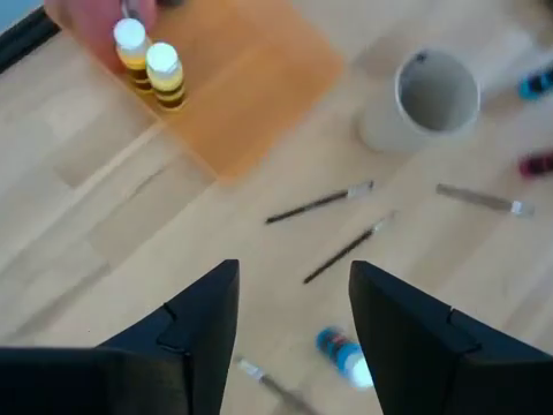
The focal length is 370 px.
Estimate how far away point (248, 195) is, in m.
0.43
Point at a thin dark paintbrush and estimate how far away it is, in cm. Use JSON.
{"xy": [364, 188], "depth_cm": 45.4}
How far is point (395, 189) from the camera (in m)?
0.46
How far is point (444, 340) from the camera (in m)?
0.06
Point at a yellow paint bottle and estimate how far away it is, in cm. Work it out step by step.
Pixel: (165, 69)
Edges: (151, 81), (183, 71)
Size in the image = sqrt((183 - 151)**2 + (81 - 71)**2) = 34 px
Physical size ~ 3.1 cm
Distance = focal length * physical size / size in the image = 370 * 3.1 / 34 = 33.7 cm
